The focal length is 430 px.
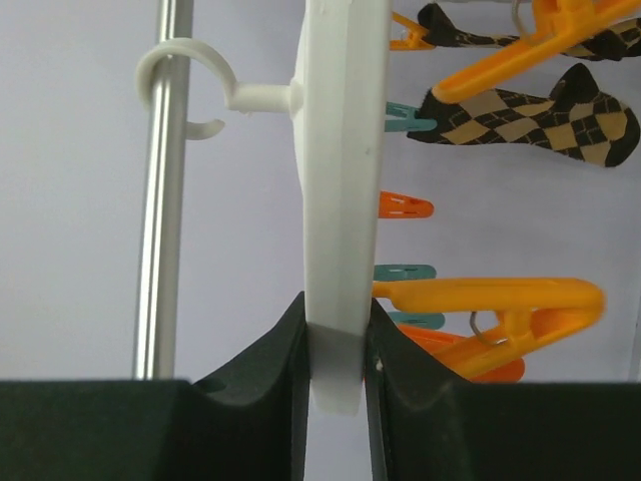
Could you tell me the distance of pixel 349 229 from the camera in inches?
3.97

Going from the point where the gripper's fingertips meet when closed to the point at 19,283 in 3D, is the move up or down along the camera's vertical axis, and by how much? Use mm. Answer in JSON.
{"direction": "down", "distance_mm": 27}

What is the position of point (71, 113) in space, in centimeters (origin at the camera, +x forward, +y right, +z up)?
(47.7, -26.7, 13.6)

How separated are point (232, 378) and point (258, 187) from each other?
1.402 ft

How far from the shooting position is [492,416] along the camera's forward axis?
0.032 m

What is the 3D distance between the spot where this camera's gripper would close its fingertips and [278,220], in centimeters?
35.8

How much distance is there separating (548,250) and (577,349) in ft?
0.479

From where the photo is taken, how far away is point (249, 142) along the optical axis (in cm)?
48.8

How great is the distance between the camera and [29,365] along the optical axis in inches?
19.58

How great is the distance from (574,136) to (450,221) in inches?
6.81

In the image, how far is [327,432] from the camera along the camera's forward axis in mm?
535

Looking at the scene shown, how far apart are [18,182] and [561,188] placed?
2.067 feet

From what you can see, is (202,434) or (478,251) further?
(478,251)

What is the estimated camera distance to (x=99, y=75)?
0.474 metres

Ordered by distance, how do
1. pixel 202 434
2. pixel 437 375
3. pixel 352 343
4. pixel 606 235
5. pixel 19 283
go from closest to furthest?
pixel 202 434
pixel 437 375
pixel 352 343
pixel 19 283
pixel 606 235

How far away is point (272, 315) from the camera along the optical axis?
0.511 m

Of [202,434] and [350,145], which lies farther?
[350,145]

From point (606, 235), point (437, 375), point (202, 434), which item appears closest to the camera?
point (202, 434)

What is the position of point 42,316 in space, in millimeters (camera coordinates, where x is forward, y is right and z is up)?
(493, -309, -84)

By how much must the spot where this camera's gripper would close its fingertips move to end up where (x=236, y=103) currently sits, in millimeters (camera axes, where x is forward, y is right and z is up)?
(87, -52, 94)

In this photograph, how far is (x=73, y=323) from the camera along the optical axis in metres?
0.496

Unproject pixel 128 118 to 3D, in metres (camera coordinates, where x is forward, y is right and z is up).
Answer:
(0.479, -0.208, 0.132)

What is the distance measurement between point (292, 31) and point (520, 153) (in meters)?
0.303

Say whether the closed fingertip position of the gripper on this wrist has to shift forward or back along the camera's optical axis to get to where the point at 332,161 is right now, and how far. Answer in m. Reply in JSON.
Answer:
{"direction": "back", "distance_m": 0.054}

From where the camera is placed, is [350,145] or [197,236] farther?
[197,236]

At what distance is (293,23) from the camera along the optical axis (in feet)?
1.559

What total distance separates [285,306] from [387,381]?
440 millimetres
